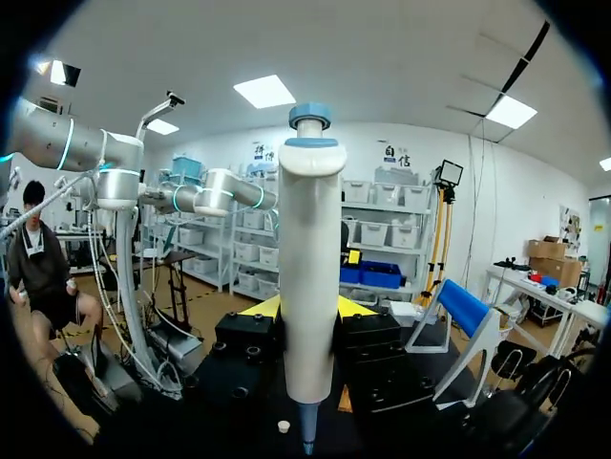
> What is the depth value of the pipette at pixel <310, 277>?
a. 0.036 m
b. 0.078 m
b
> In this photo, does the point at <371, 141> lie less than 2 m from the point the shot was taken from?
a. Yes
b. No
b
